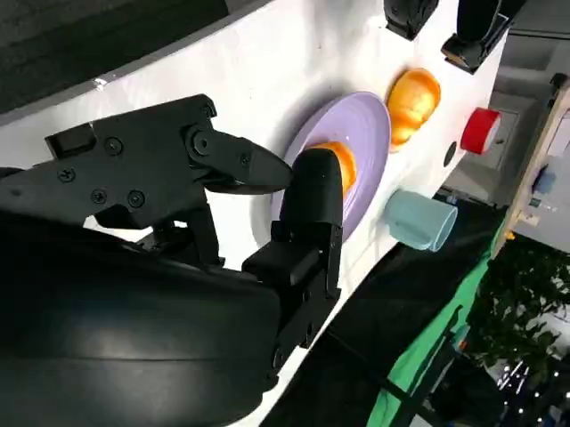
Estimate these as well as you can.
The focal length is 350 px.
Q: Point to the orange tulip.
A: not in view
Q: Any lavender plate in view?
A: yes
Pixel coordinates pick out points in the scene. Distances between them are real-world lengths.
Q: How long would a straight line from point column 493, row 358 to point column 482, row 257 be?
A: 379.3 cm
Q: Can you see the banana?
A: no
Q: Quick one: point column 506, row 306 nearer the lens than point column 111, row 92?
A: no
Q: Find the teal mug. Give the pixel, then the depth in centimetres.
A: column 419, row 221, 54.0 cm
